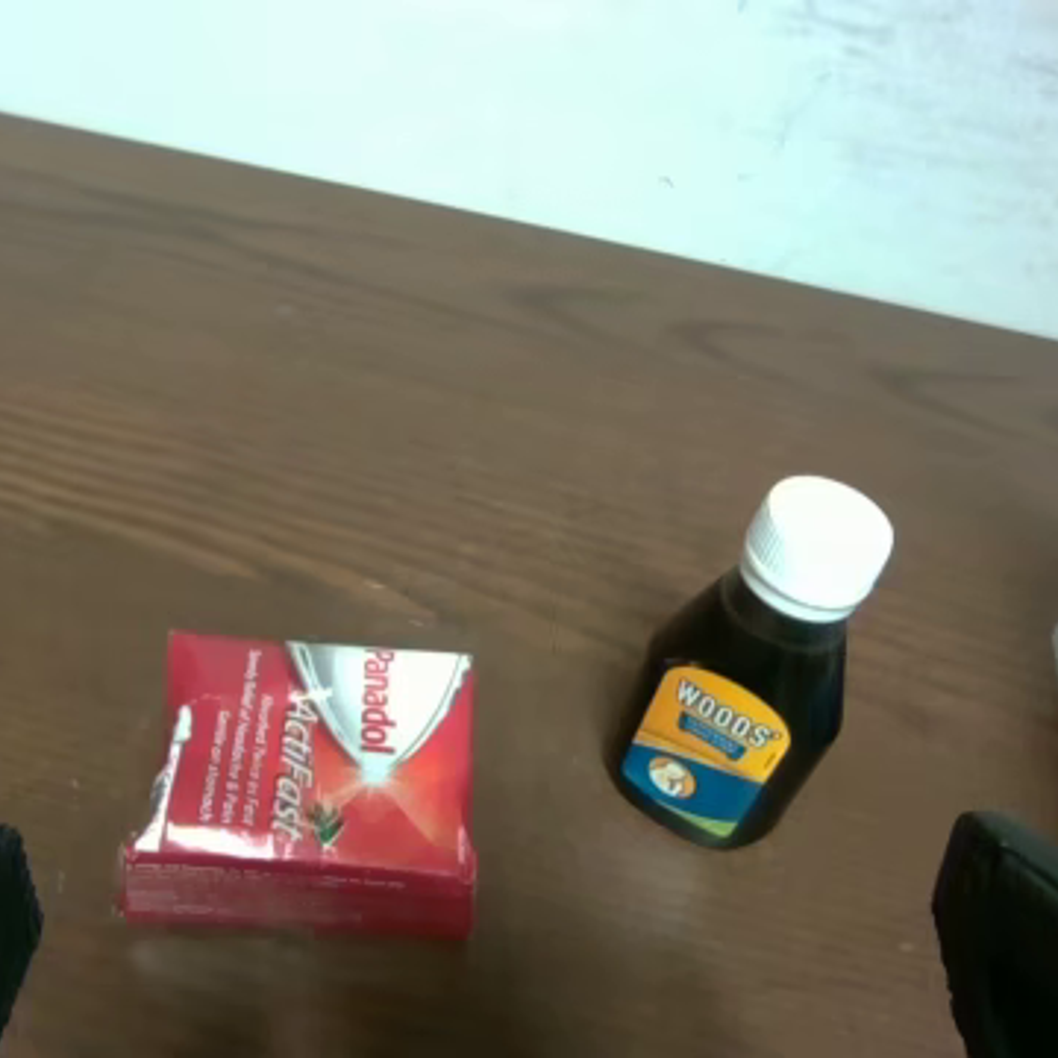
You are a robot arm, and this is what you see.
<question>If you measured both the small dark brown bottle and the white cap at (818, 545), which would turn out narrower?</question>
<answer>the white cap</answer>
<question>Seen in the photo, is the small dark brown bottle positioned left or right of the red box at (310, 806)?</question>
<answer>right</answer>
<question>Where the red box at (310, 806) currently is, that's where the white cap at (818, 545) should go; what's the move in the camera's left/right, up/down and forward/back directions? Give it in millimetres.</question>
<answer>117 mm left / 64 mm down / 19 mm forward</answer>
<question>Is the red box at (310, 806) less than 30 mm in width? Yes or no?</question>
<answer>no</answer>
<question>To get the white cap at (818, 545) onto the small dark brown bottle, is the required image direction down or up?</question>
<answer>down</answer>
